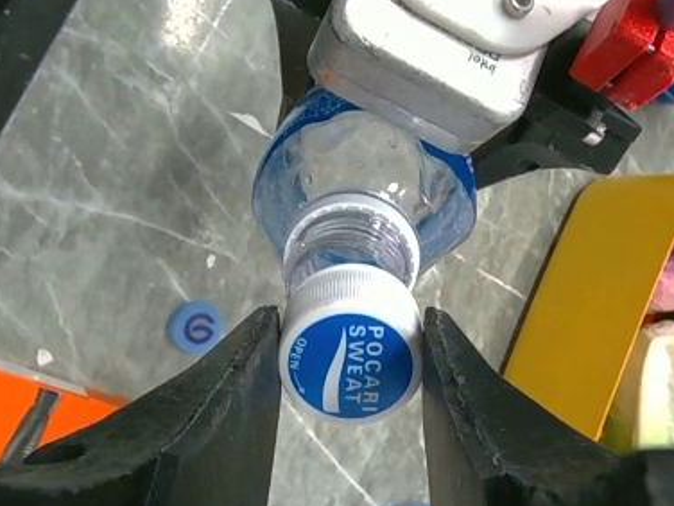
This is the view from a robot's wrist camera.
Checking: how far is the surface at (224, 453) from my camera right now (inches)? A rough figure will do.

4 inches

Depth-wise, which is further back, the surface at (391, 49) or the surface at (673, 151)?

the surface at (673, 151)

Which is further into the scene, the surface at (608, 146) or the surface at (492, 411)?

the surface at (608, 146)

